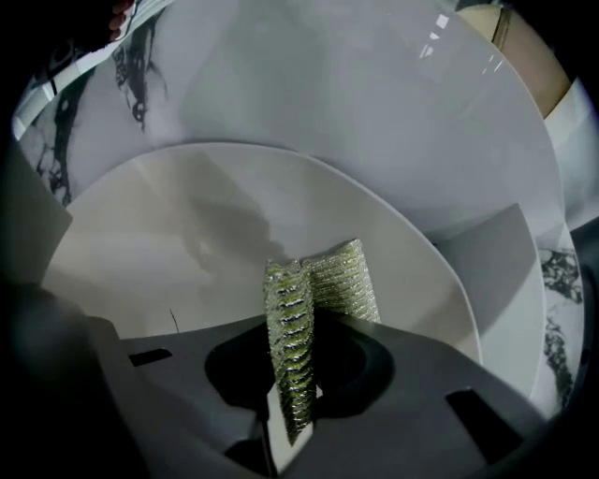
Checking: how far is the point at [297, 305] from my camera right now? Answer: About 73 mm
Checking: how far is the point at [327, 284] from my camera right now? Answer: About 99 mm
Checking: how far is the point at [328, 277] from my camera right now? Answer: About 99 mm
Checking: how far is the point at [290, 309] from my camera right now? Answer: About 71 mm
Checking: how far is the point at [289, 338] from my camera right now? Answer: About 69 mm
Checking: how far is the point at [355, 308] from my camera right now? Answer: About 100 mm
